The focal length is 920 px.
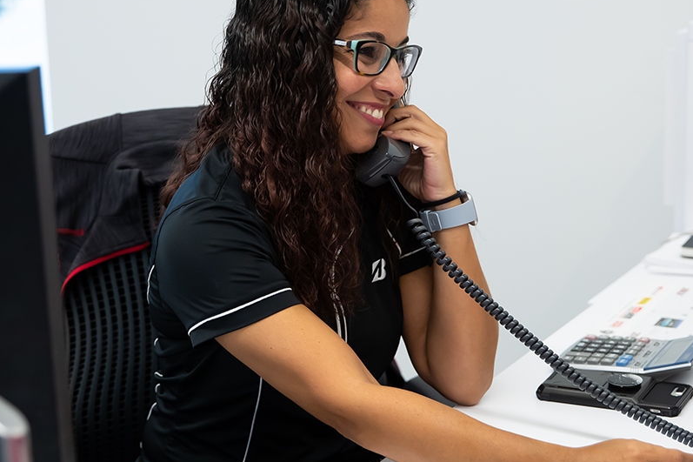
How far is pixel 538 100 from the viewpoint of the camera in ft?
7.91

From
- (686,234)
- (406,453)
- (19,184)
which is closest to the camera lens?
(19,184)

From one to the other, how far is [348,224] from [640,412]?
0.49 m

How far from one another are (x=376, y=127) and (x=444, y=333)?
0.33 metres

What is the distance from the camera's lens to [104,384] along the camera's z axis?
1.47 meters

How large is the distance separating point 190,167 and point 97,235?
20 centimetres

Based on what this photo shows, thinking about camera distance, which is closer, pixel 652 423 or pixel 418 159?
pixel 652 423

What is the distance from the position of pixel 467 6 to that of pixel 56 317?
2076mm

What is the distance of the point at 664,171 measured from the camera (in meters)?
2.19

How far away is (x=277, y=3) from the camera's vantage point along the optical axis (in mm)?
1270

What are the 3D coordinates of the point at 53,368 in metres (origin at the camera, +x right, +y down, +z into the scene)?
(-0.15, 0.07, 0.49)

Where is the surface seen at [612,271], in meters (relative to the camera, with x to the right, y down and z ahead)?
(0.72, 0.11, 2.44)

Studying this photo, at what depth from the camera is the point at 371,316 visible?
1382 millimetres

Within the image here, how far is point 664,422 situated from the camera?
1077 millimetres

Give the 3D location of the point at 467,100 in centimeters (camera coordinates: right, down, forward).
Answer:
(33, -35, 249)

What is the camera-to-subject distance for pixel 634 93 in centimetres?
231

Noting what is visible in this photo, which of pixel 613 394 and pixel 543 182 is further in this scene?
pixel 543 182

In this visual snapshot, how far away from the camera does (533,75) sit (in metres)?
2.40

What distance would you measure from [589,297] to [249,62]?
4.87ft

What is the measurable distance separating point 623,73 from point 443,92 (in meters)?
0.48

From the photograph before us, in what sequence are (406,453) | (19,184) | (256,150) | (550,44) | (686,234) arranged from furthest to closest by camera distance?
(550,44)
(686,234)
(256,150)
(406,453)
(19,184)

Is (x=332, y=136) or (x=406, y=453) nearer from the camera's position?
(x=406, y=453)

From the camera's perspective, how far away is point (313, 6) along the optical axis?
1.25 meters
